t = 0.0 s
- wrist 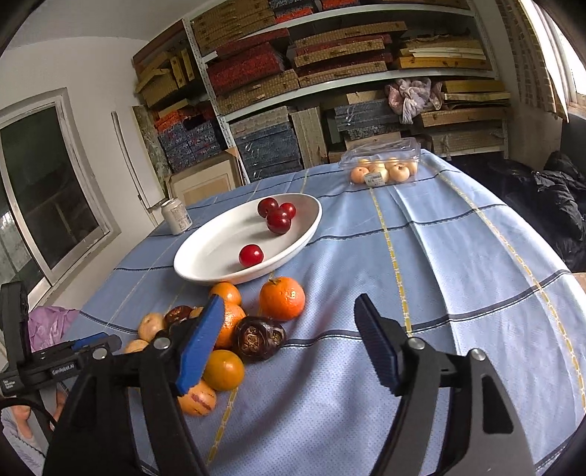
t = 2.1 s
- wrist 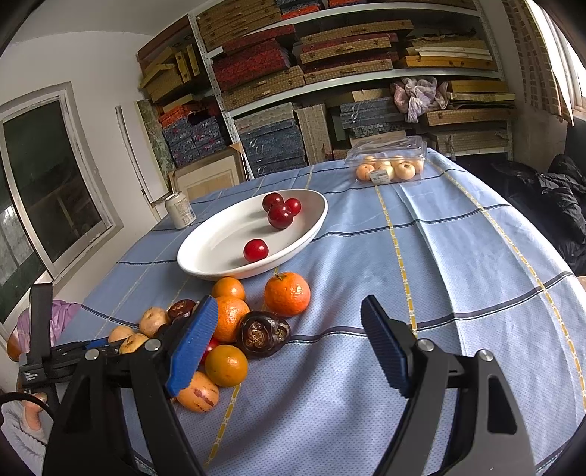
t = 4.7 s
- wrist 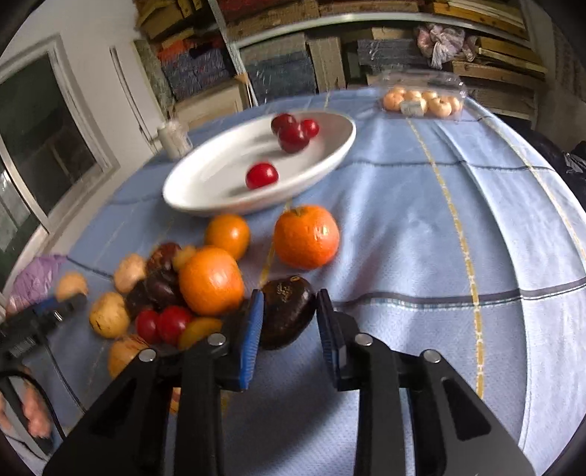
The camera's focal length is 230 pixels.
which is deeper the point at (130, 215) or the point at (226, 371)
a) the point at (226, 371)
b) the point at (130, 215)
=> b
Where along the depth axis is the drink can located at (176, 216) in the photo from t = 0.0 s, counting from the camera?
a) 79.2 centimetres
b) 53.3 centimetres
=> b
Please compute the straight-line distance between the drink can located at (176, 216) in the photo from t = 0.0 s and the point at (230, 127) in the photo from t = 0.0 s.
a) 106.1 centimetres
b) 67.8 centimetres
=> a
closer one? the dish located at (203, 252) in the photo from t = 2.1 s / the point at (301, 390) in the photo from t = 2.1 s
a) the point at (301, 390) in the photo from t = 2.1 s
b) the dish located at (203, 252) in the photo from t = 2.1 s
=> a
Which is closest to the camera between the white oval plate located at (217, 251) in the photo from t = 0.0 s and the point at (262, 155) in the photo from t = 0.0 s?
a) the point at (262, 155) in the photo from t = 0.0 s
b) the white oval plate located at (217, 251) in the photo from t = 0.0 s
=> b
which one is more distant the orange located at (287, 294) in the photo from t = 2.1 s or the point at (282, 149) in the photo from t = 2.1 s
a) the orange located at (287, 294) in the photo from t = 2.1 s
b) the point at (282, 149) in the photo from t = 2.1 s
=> b
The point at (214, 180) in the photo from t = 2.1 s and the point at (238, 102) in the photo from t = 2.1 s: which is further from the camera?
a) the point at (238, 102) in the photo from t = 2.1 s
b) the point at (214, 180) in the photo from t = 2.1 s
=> b
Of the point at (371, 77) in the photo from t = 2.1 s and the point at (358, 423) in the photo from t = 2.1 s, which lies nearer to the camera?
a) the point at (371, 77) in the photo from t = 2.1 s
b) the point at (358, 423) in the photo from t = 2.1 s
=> b
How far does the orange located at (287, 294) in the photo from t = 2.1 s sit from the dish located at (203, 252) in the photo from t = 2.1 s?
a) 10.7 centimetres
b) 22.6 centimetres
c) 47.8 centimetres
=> b
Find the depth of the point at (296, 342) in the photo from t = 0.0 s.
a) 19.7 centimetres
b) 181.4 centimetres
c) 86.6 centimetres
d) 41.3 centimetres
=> a
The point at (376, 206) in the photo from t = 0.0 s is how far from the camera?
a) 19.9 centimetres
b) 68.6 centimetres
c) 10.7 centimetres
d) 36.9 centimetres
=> d
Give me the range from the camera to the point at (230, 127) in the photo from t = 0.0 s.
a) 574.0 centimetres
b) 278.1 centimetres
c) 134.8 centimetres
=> c
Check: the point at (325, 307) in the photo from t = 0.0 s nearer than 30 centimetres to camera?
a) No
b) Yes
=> b
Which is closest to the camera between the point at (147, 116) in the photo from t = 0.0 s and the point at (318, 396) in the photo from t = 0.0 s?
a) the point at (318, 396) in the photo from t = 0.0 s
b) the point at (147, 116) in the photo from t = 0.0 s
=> a
